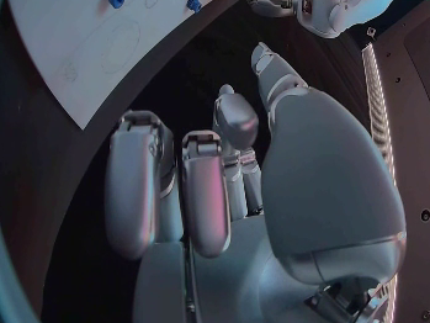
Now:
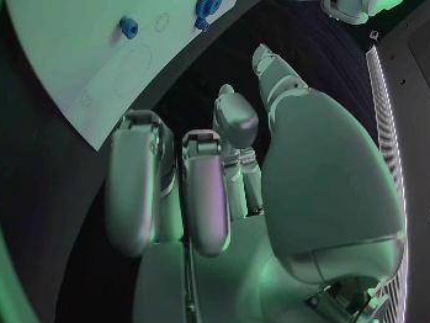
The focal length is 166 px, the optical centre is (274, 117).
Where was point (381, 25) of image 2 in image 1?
[376, 24]
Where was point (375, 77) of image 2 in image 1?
[370, 74]
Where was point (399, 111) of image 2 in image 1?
[393, 109]
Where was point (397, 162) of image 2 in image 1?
[390, 159]
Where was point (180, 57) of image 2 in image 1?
[171, 39]
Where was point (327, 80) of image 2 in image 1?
[321, 74]
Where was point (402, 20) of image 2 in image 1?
[399, 19]
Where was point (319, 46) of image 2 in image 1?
[315, 39]
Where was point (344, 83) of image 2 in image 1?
[339, 78]
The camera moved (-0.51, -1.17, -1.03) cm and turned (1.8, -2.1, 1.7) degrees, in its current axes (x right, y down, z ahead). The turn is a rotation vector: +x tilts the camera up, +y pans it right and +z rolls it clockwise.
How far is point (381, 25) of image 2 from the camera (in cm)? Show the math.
In image 1: (376, 24)
Lens distortion: too large to triangulate
Depth by eye: about 244.0 cm
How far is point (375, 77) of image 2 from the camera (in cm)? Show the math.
In image 1: (370, 74)
Lens distortion: too large to triangulate
Depth by eye: about 221.2 cm
